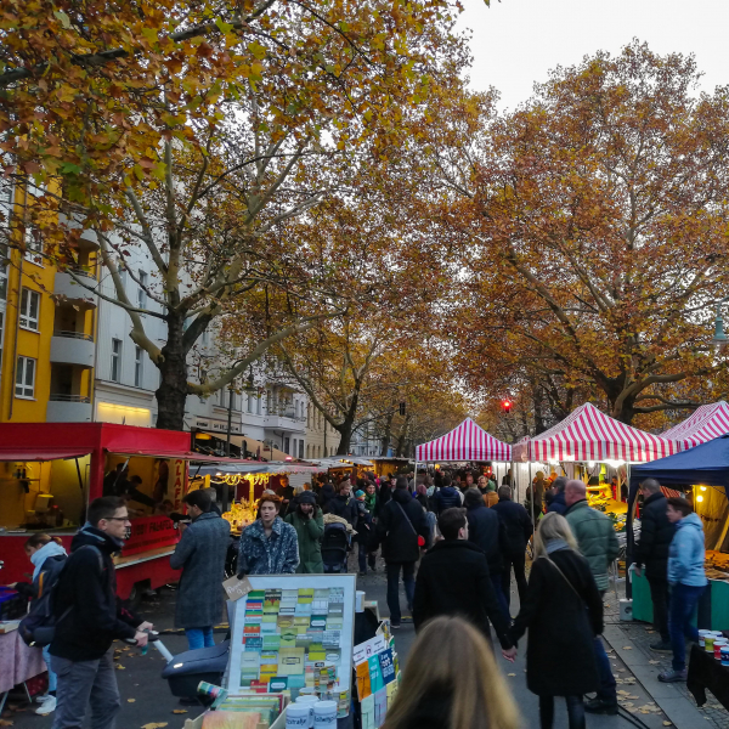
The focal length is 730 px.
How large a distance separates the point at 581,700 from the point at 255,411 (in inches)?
1983

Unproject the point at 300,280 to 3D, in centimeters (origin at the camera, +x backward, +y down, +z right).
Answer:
(-1827, -212, -160)

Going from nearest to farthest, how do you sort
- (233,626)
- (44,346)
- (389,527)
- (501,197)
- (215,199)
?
(233,626) < (389,527) < (215,199) < (501,197) < (44,346)

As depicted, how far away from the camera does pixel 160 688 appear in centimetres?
746

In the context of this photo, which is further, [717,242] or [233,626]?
[717,242]

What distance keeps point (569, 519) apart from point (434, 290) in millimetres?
16517

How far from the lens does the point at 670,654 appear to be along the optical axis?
844 centimetres

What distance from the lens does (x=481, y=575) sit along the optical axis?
18.1ft

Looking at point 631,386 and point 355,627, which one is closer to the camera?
point 355,627

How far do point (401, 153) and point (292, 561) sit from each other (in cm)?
1575

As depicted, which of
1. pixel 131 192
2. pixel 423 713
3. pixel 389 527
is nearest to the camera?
pixel 423 713

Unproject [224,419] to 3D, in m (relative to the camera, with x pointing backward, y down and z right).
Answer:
(-46.97, 3.57, -9.07)

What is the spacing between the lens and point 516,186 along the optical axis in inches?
888

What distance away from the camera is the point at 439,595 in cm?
554

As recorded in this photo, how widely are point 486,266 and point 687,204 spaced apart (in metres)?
6.58

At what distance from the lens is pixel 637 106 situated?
79.4ft

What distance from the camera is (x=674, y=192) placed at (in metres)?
23.3

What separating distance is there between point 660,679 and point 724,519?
17.9ft

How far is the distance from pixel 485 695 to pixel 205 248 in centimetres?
1808

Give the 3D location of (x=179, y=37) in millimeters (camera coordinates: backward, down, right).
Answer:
(-8234, -3712, -2100)

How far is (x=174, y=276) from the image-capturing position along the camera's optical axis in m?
16.7

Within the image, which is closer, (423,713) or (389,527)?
(423,713)

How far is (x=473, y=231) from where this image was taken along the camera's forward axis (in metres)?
23.1
